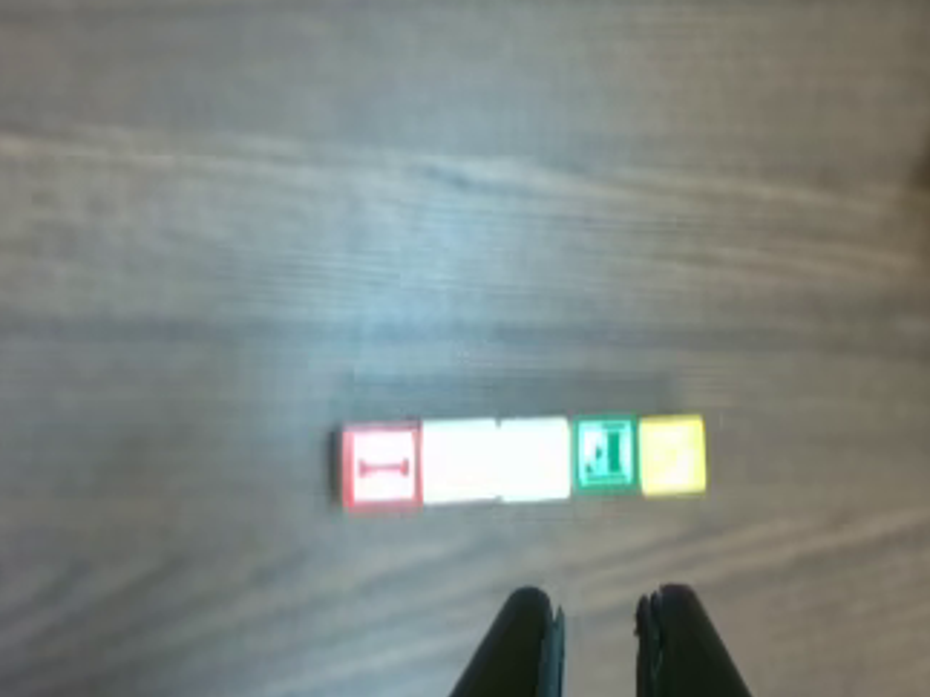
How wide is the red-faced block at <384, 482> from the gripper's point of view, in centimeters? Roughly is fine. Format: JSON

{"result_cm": 3}

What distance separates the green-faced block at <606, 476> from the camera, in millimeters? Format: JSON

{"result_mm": 384}

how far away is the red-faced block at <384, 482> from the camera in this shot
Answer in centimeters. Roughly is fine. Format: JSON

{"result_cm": 35}

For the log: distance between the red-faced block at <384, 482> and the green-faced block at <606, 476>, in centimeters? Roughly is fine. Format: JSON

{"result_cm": 9}

